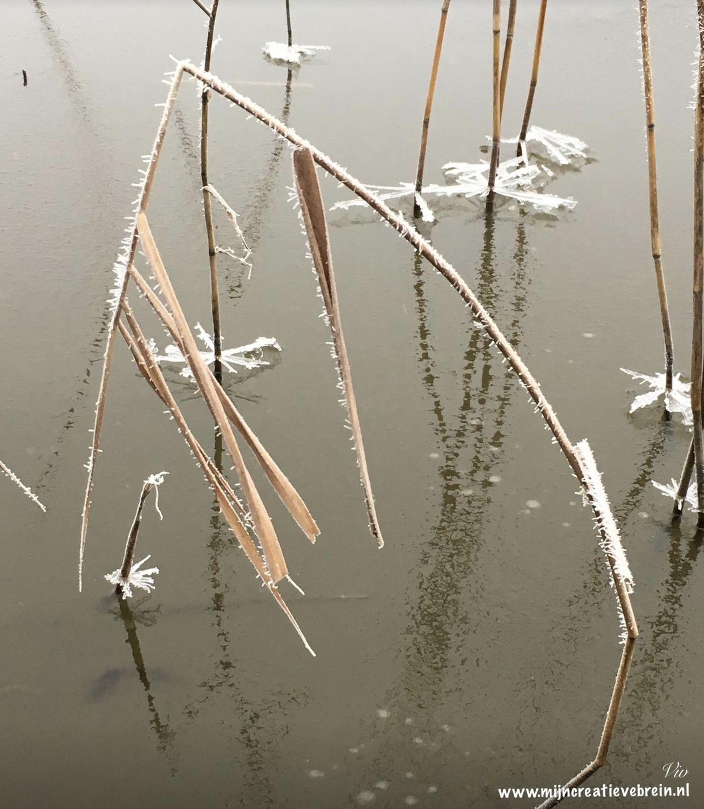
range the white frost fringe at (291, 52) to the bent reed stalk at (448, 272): 1.57 m
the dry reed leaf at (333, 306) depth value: 0.72 m
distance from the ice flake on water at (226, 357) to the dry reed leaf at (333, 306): 0.70 m
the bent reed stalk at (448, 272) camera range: 0.73 m
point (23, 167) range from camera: 1.79 m
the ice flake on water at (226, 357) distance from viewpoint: 1.40 m
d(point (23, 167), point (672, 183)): 0.93 m
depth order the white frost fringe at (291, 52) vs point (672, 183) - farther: the white frost fringe at (291, 52)
